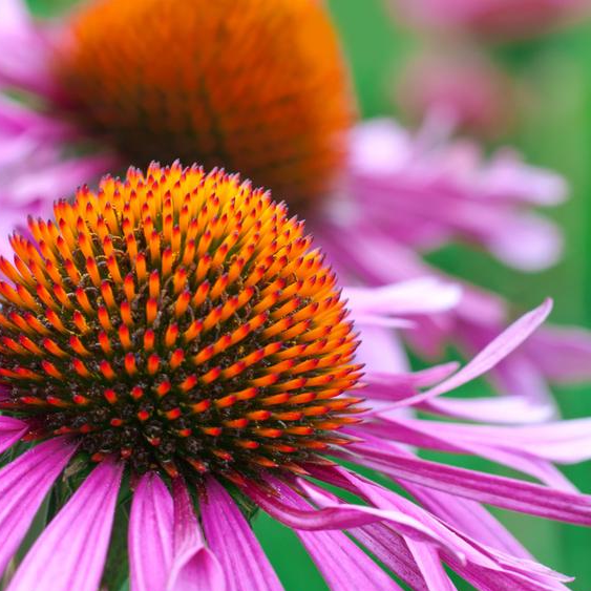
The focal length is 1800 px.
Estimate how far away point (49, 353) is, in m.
0.173
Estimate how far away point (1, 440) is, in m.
0.166
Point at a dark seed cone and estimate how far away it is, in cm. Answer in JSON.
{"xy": [174, 328], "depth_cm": 17.4}
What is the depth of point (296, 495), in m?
0.173
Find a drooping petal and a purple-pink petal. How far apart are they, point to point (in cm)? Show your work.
Drooping petal: at (335, 514), depth ~ 15.4 cm
Purple-pink petal: at (55, 585), depth ~ 14.9 cm
Offset across the image ~ 2.4 cm
Depth offset = 15.4 - 14.9 = 0.5 cm
Straight-line distance = sqrt(offset across the image**2 + depth offset**2) = sqrt(2.4**2 + 0.5**2) = 2.5 cm
